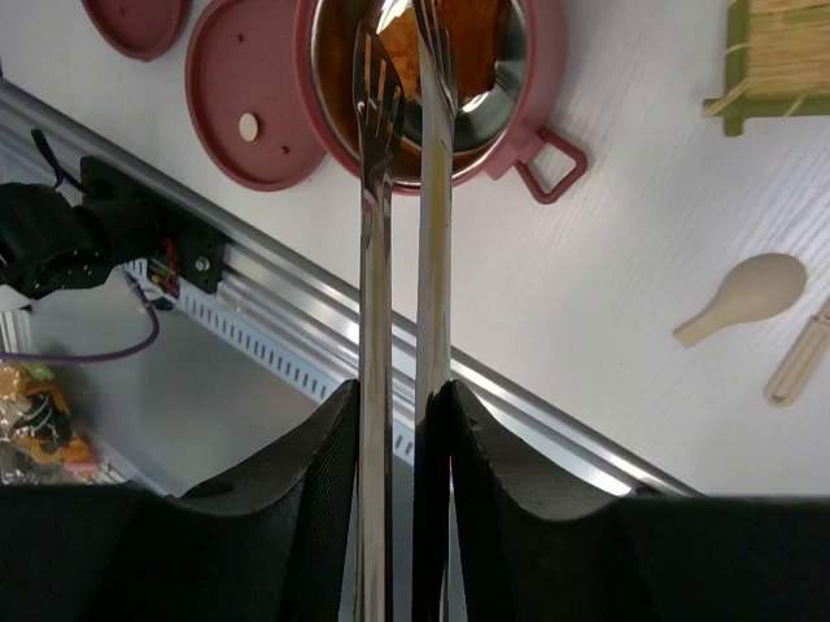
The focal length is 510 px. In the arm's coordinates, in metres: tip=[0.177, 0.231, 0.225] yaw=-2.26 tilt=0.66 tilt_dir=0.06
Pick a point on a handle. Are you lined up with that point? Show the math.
Handle: pixel (799, 363)
Spot straight below the gripper: (564, 230)
Gap right in the picture ≈ 0.143 m
Gap up in the picture ≈ -0.060 m
Picture right, in the arm's axes = (cos(yaw), sin(yaw)) = (cos(-2.26), sin(-2.26)) = (-0.636, -0.772)
Picture up, in the arm's axes = (-sin(yaw), cos(yaw)) = (0.772, -0.636)
Move = gap right × picture right + gap up × picture up = 0.143 × (-0.636, -0.772) + (-0.060) × (0.772, -0.636) = (-0.137, -0.072) m
Target = tip + move = (0.177, 0.231) + (-0.137, -0.072) = (0.040, 0.159) m
Length of the move = √((-0.137)² + (-0.072)²) = 0.155 m
Lined up (within 0.02 m)? 0.155 ≥ 0.02, so no
